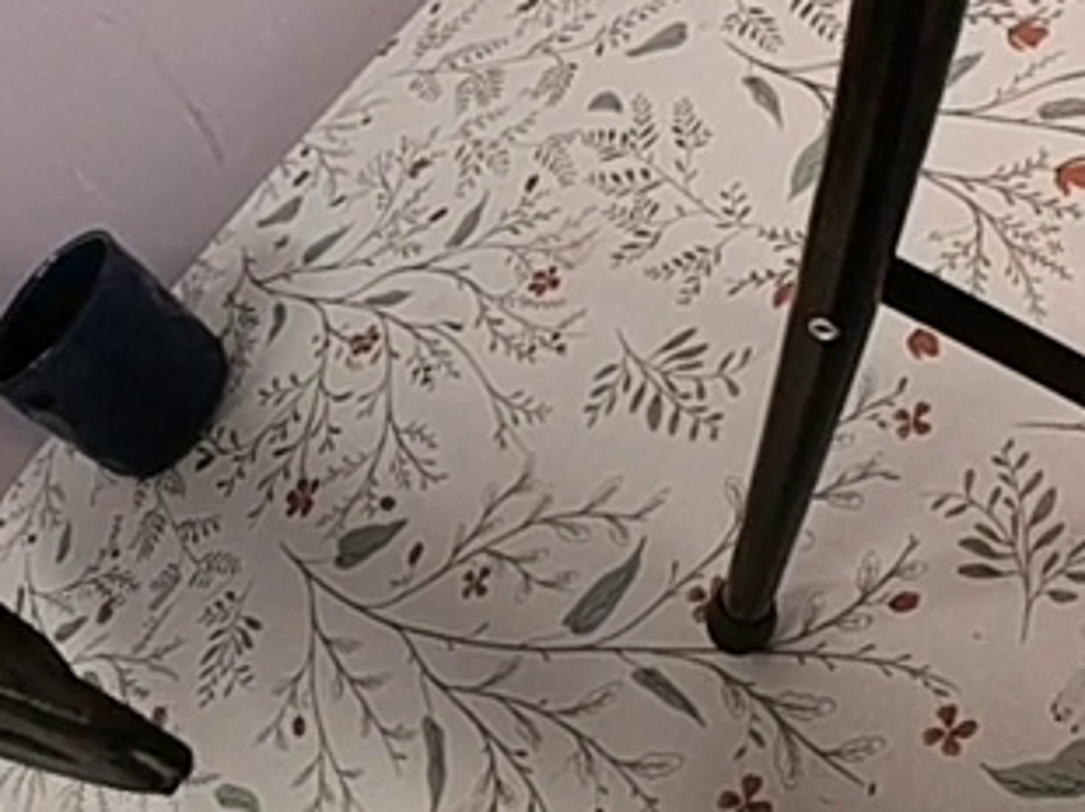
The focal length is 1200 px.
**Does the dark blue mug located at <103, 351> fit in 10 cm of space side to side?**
yes

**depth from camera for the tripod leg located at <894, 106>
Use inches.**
approximately 5.1 in

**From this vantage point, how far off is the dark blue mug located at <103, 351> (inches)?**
approximately 19.6 in

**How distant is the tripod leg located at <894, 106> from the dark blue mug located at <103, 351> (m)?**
approximately 0.424 m

